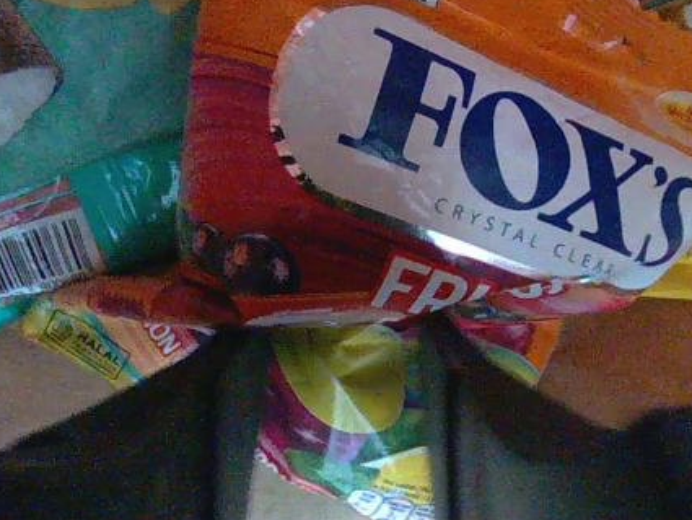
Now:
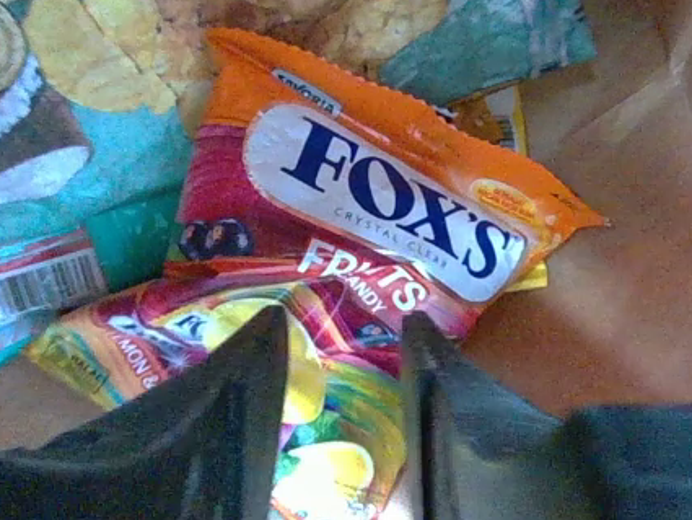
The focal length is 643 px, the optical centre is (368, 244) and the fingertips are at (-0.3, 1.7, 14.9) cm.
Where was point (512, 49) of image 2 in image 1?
out of view
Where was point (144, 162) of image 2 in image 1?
[145, 91]
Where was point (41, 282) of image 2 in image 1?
[9, 259]
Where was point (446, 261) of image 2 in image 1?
[614, 264]
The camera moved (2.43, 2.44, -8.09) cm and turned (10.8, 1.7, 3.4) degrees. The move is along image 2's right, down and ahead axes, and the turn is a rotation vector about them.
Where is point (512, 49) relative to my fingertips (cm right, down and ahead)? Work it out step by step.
In image 1: out of view, so can't triangulate
Depth by eye ~ 22.5 cm
Right of the camera = (x - centre x) * depth / focal length = (512 - 368) * 22.5 / 643 = 5.0 cm
Down from the camera = (y - centre y) * depth / focal length = (49 - 244) * 22.5 / 643 = -6.8 cm
Offset = (right, down, depth) - fingertips = (5.0, -6.8, 22.5) - (-0.3, 1.7, 14.9) = (5.3, -8.5, 7.6) cm
Would closing now pinch that exact spot? no
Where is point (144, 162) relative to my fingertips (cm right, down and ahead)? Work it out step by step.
In image 1: (145, 91)
Lens distortion: small
Without the rotation = (145, 91) rotated by (-10.8, -1.7, -3.4) degrees = (124, 228)
Shift in y = 228 - 162 = 66 px
Pixels from centre = 228 - 244 = -16 px
Depth = (focal length * move down - pixels from centre * move ahead) / shift = (643 * 2.44 - (-16) * (-8.09)) / 66 = (1568.92 - 129.44) / 66 = 1439.48 / 66 = 21.8 cm
Right of the camera = (x - centre x) * depth / focal length = (144 - 368) * 21.8 / 643 = -7.6 cm
Down from the camera = (y - centre y) * depth / focal length = (162 - 244) * 21.8 / 643 = -2.8 cm
Offset = (right, down, depth) - fingertips = (-7.6, -2.8, 21.8) - (-0.3, 1.7, 14.9) = (-7.3, -4.5, 6.9) cm
Would closing now pinch that exact spot? no
